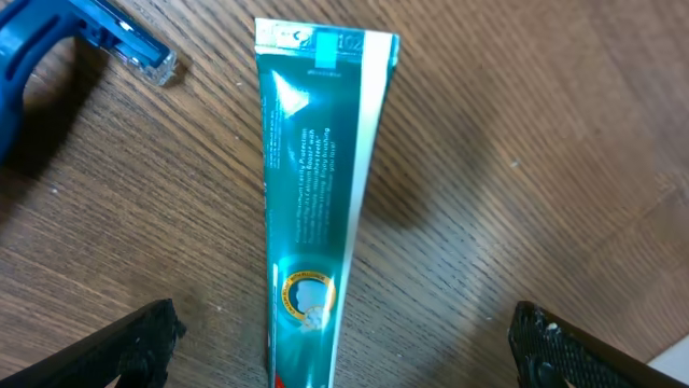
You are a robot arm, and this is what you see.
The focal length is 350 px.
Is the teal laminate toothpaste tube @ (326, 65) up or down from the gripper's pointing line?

up

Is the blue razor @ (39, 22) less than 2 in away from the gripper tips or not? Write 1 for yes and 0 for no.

0

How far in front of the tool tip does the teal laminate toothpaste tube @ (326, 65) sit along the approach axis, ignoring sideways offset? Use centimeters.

~1.8 cm

